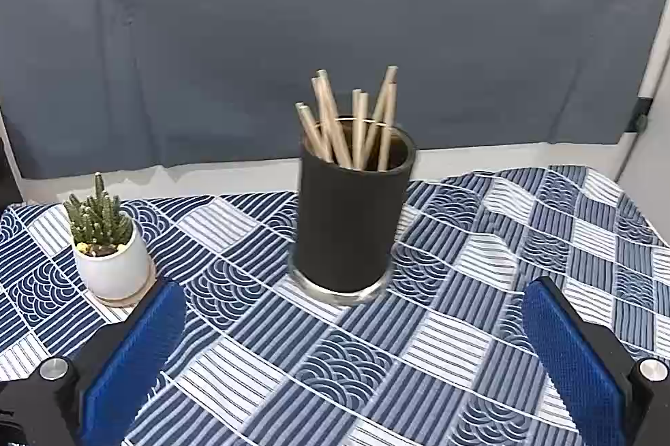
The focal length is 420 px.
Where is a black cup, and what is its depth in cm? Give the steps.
Position in the image: (347, 216)
Opposite edges: (298, 210), (398, 218)
Size in pixels = √((398 − 298)² + (218 − 210)²) = 100 px
True size ≈ 9.3 cm
Depth = focal length × true size ÷ size in pixels = 420 × 9.3 ÷ 100 = 39.1 cm
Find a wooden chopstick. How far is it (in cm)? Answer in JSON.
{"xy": [388, 109], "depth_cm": 40.6}
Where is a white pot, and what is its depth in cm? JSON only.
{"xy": [112, 278], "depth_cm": 33.7}
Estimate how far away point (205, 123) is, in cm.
53.6
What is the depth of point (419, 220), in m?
0.541
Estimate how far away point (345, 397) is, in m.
0.323
